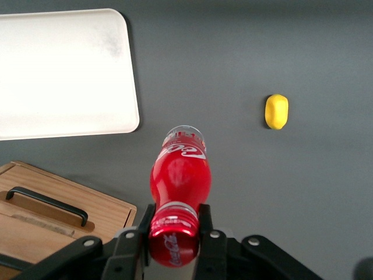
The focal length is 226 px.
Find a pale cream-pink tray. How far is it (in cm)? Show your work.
Location: (64, 73)
Edge pixels: (63, 12), (70, 136)
Apparent span = √((70 - 63)² + (136 - 12)²) = 124 px
Actual span ≈ 26.8 cm
Depth = focal length × actual span / apparent span = 226 × 26.8 / 124 = 48.8 cm
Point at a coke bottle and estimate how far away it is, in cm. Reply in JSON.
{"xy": [179, 175], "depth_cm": 16.0}
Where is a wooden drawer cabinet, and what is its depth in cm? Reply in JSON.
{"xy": [46, 208], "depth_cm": 46.8}
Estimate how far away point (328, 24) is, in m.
0.471
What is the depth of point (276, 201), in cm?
62.5
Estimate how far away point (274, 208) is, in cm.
63.2
